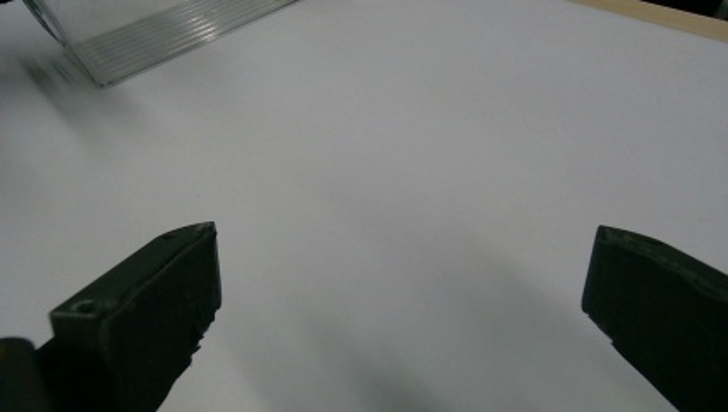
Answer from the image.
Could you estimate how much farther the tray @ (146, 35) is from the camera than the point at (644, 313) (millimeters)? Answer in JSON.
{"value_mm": 277}
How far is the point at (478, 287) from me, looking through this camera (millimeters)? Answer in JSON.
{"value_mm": 173}
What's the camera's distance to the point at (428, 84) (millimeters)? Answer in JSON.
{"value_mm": 276}
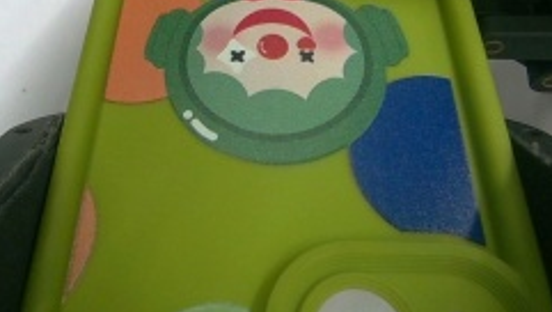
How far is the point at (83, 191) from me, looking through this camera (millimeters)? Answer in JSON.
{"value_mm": 74}
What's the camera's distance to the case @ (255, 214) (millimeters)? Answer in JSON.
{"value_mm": 73}
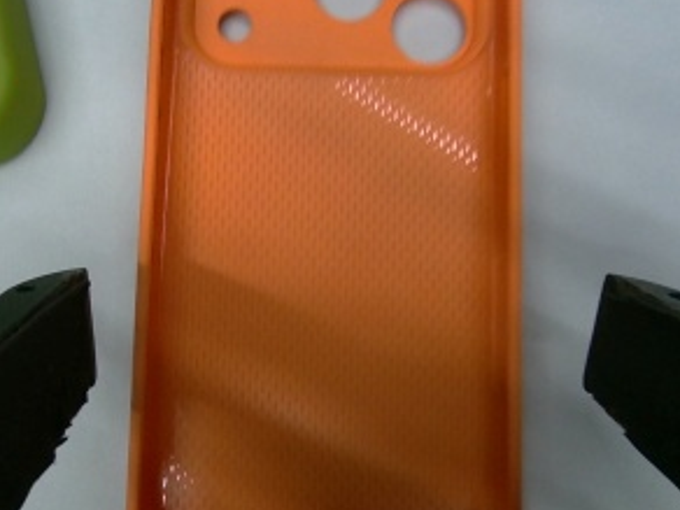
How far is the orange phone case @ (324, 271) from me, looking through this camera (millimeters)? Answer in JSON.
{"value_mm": 106}
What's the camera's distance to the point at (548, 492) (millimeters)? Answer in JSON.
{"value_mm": 106}
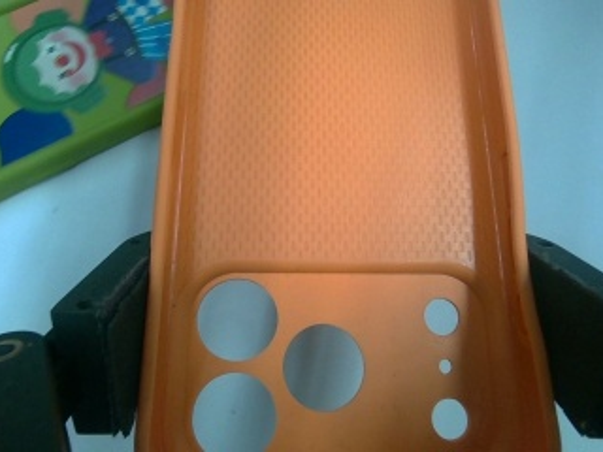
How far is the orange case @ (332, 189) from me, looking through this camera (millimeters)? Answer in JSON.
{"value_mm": 85}
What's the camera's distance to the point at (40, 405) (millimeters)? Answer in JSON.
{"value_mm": 49}
